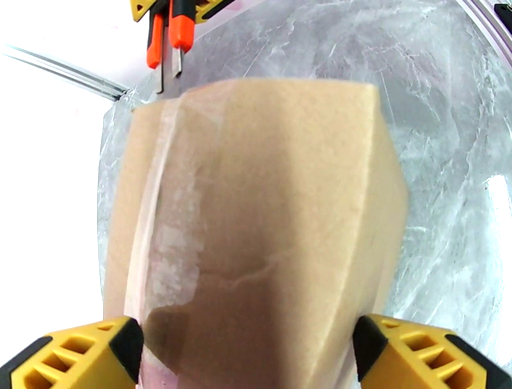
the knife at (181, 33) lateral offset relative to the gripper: left by 3.6 centimetres
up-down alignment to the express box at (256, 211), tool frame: up by 4.5 centimetres
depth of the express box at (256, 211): 7.9 centimetres
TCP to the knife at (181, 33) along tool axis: 7.9 centimetres
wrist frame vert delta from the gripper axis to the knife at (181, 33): up by 10.6 centimetres
